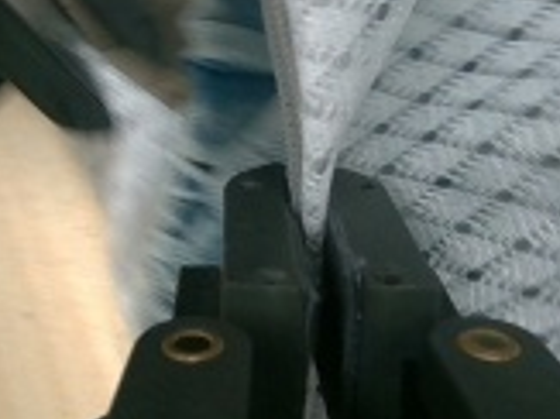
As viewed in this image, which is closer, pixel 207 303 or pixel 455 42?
pixel 207 303

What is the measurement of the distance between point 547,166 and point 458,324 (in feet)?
0.154

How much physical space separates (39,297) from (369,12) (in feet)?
0.323

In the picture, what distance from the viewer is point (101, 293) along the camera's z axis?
15.6 cm

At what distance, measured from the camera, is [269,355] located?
0.251 feet

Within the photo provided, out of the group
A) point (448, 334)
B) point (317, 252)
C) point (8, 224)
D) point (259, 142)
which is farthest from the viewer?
point (8, 224)

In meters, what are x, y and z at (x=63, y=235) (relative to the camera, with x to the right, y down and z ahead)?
(-0.047, 0.006, 0.159)

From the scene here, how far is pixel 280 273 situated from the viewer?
0.078 meters

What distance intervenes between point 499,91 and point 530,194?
1.8 centimetres

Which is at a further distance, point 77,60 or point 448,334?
point 77,60

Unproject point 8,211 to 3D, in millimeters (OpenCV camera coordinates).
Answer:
(-60, 0, 161)

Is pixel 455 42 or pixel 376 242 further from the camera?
pixel 455 42

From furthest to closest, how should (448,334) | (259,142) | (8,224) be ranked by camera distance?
(8,224)
(259,142)
(448,334)

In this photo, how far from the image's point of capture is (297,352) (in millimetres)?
77

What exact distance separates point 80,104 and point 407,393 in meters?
0.080

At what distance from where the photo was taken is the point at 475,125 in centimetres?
11.7

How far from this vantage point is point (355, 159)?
0.395 ft

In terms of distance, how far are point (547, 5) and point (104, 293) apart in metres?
0.101

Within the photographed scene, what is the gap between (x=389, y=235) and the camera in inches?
3.38

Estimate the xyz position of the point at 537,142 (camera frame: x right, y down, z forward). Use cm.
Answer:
(3.8, -1.0, 11.3)

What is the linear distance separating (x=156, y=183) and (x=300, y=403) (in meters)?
0.063

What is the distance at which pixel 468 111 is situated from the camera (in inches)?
4.65

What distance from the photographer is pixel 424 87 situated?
0.397 feet
